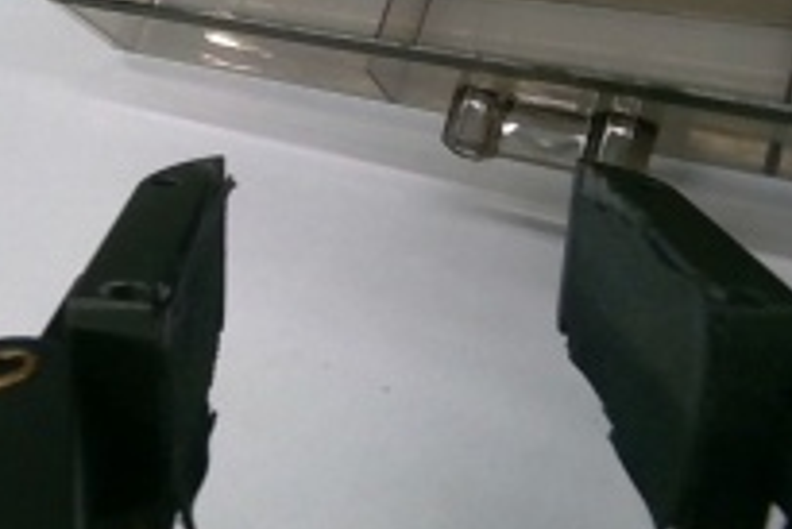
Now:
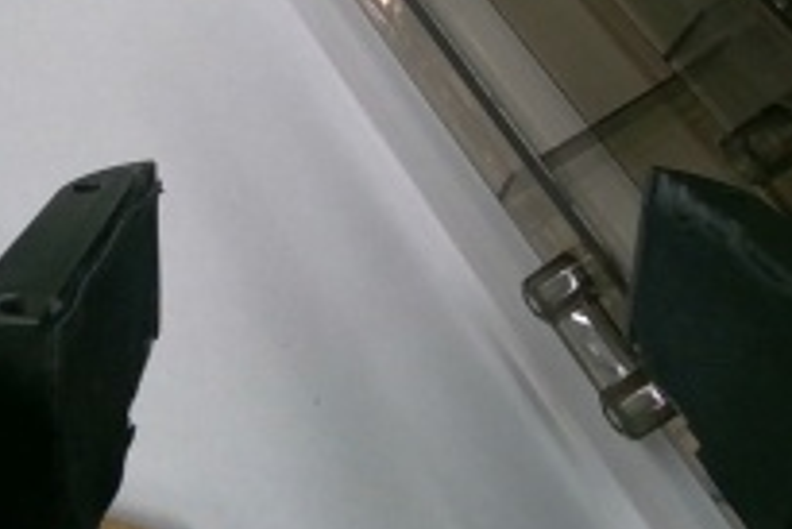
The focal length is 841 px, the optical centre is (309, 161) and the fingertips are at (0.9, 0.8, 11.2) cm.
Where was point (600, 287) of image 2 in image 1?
[506, 90]
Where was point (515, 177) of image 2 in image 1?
[371, 70]
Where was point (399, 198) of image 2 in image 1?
[317, 170]
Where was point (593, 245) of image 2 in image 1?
[469, 63]
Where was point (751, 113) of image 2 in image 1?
out of view
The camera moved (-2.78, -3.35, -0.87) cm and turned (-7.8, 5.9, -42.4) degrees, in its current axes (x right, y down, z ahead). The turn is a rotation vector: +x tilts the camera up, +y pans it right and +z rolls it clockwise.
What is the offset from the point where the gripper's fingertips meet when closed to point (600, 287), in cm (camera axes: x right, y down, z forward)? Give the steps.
In image 1: (506, 90)
Lens distortion: small
With the camera's turn undone = (506, 90) rotated by (7.8, -5.9, 42.4) degrees = (462, 106)
Shift in y = 106 - 287 = -181 px
Pixels from centre = 106 - 161 = -55 px
Depth = (focal length × move down - pixels from centre × move ahead) / shift = (841 × (-3.35) - (-55) × (-0.87)) / (-181) = (-2817.35 - 47.85) / (-181) = -2865.2 / (-181) = 15.8 cm
Right of the camera = (x - centre x) × depth / focal length = (600 - 309) × 15.8 / 841 = 5.5 cm
Down from the camera = (y - centre y) × depth / focal length = (287 - 161) × 15.8 / 841 = 2.4 cm
From the fingertips = (right, down, depth) - fingertips = (5.5, 2.4, 15.8) - (0.9, 0.8, 11.2) = (4.6, 1.6, 4.6) cm
Would closing now pinch that exact spot? no
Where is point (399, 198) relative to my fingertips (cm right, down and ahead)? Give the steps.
In image 1: (317, 170)
Lens distortion: small
With the camera's turn undone = (317, 170) rotated by (7.8, -5.9, 42.4) degrees = (270, 37)
Shift in y = 37 - 198 = -161 px
Pixels from centre = 37 - 161 = -124 px
Depth = (focal length × move down - pixels from centre × move ahead) / shift = (841 × (-3.35) - (-124) × (-0.87)) / (-161) = (-2817.35 - 107.88) / (-161) = -2925.23 / (-161) = 18.2 cm
Right of the camera = (x - centre x) × depth / focal length = (399 - 309) × 18.2 / 841 = 1.9 cm
Down from the camera = (y - centre y) × depth / focal length = (198 - 161) × 18.2 / 841 = 0.8 cm
From the fingertips = (right, down, depth) - fingertips = (1.9, 0.8, 18.2) - (0.9, 0.8, 11.2) = (1.0, 0.0, 7.0) cm
Would closing now pinch that exact spot? no
